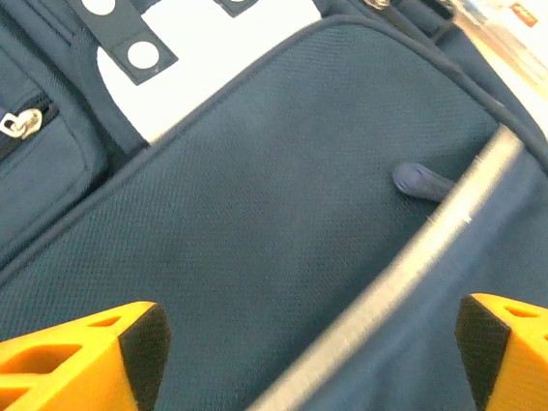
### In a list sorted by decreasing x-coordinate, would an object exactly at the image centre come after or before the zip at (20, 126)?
before

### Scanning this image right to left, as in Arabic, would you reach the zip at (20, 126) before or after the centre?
after

